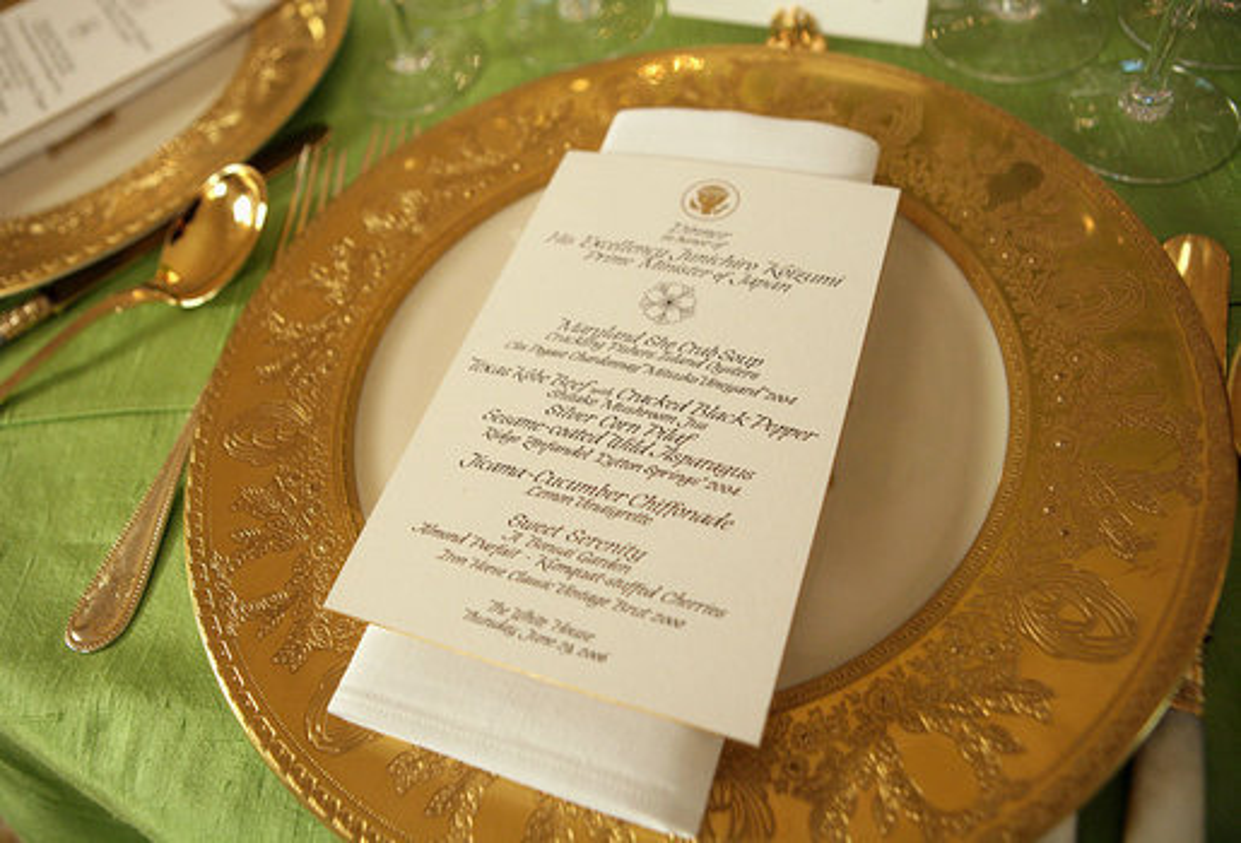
| camera depth of the crystal glass base located at (422, 75) | 43.1 centimetres |
| greater camera distance (the menu card located at (637, 437), the silver fork located at (157, 502)) | the silver fork |
| the point at (936, 413) depth | 29.0 centimetres |
| the point at (806, 372) observed depth | 27.2 centimetres |
| the point at (637, 193) camera depth | 31.4 centimetres |
